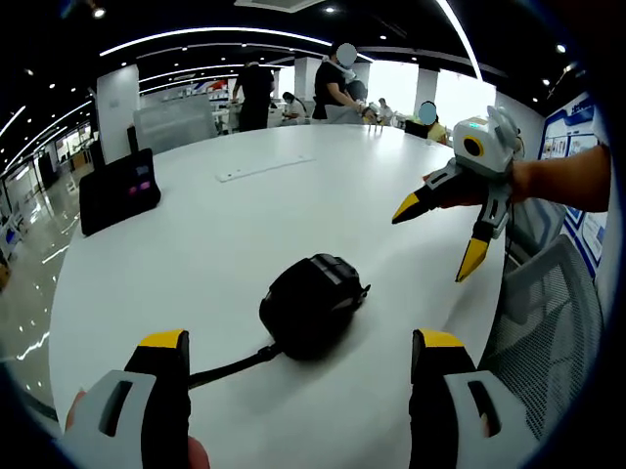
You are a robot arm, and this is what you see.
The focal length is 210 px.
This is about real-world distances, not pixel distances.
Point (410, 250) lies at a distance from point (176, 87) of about 712.1 cm.
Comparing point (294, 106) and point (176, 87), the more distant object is point (176, 87).
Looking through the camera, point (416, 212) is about 23.6 cm away.
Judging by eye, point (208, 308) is 20.7 cm from the camera.
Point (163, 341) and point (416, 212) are 27.5 cm apart.
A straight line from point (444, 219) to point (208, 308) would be 47.1 cm long.
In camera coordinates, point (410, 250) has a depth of 30.3 cm.
